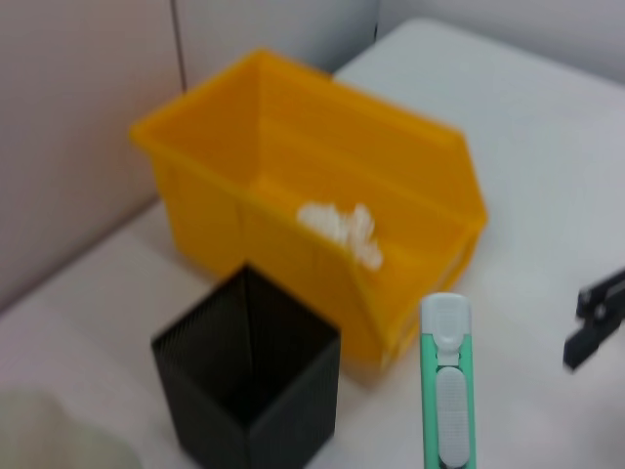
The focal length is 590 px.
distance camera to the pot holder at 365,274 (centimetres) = not found
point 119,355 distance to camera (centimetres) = 42
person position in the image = not found
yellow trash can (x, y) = 322,195
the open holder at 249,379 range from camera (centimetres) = 40
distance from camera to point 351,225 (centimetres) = 45
